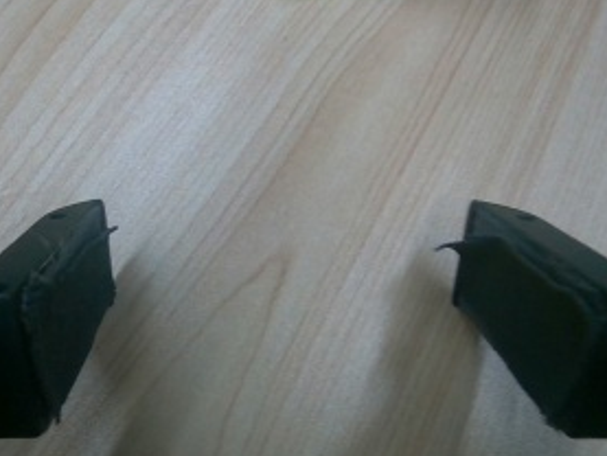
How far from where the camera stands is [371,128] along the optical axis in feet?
0.41

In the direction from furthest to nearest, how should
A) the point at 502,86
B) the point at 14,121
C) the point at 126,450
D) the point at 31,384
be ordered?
the point at 502,86 → the point at 14,121 → the point at 126,450 → the point at 31,384

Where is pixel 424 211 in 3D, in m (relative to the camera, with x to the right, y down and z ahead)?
(0.028, -0.004, 0.116)

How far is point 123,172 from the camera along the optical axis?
11.1 centimetres

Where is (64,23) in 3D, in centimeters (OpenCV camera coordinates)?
(-6.6, -5.7, 12.6)

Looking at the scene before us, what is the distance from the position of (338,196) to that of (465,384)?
0.162 feet

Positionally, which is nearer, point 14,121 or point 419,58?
point 14,121

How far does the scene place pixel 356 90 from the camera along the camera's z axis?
127mm

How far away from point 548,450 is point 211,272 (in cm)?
7.8

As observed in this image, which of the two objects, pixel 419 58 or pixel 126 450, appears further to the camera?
pixel 419 58

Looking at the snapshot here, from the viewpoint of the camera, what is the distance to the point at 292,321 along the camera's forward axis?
0.337ft

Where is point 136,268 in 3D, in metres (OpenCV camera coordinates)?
(-0.037, 0.009, 0.103)

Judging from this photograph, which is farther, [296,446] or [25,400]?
[296,446]

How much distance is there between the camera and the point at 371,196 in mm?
116

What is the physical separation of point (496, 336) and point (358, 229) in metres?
0.04

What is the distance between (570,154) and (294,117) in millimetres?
70

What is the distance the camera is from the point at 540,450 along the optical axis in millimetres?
100

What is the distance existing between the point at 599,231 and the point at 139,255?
108mm

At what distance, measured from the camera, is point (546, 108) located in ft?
0.43

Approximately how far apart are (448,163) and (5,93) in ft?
0.37

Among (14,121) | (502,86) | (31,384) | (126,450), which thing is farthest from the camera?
(502,86)

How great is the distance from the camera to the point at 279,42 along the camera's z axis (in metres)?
0.13

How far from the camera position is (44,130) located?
11.3 cm
